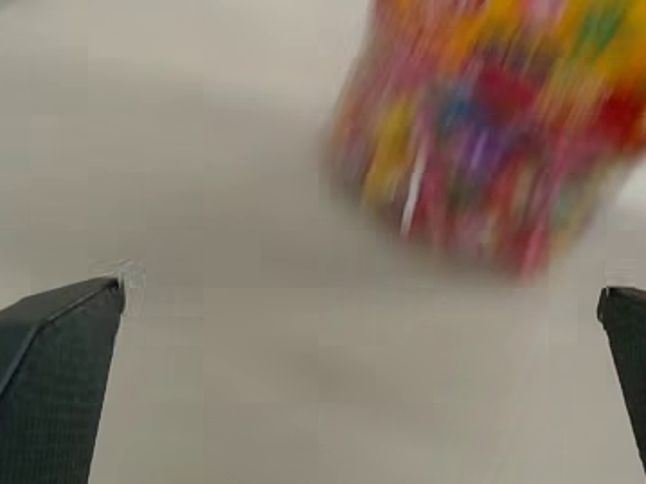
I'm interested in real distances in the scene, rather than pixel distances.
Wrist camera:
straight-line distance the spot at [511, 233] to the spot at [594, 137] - 55 mm
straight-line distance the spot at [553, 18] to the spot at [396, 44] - 68 mm
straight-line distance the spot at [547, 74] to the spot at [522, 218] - 67 mm
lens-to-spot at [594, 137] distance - 275 mm
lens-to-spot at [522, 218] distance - 305 mm
